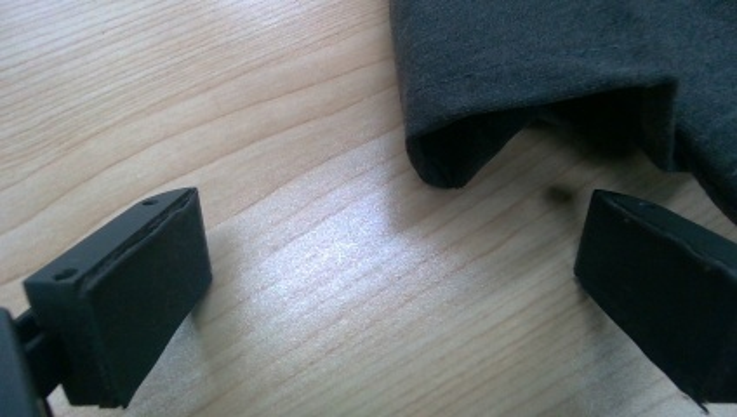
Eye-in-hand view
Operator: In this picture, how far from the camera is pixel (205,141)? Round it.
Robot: Maybe 11cm.
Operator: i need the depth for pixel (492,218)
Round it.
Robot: Roughly 10cm.
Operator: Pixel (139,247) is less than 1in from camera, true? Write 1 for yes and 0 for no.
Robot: 0
